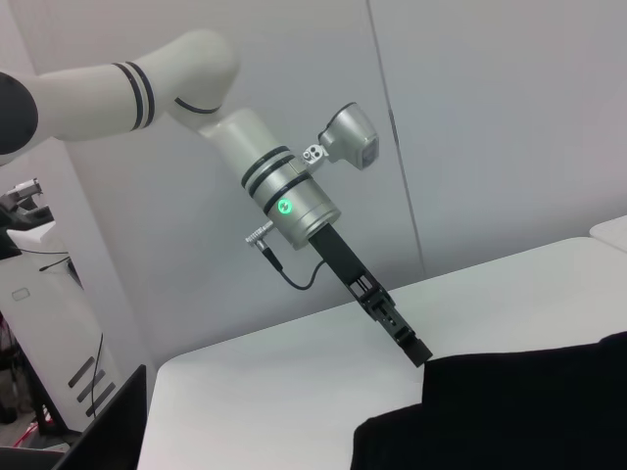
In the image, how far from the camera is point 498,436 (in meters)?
0.47

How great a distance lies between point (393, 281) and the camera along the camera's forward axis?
2.769 feet

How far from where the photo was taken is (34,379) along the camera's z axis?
215.8 cm

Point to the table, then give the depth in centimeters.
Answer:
(295, 383), 63.1 centimeters

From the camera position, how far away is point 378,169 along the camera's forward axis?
784 mm

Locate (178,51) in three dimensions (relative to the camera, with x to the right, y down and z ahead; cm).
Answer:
(-12.0, -15.8, 51.0)

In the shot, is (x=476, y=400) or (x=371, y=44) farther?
(x=371, y=44)

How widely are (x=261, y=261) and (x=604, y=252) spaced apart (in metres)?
0.43

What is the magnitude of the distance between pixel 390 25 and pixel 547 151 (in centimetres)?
27.2

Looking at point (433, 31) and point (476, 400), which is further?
point (433, 31)

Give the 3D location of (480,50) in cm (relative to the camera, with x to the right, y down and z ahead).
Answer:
(20.0, -23.1, 74.1)

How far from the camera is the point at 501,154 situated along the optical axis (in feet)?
2.61

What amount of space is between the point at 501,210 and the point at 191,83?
1.590 ft

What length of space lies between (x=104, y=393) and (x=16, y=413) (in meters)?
0.75

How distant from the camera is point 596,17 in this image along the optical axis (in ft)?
2.42

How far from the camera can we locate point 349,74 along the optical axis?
733 millimetres

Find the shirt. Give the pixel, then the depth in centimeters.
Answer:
(509, 412), 49.2 centimeters

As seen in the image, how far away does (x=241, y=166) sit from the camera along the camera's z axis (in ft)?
1.73

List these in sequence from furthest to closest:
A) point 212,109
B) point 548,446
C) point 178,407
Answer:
point 178,407 → point 212,109 → point 548,446
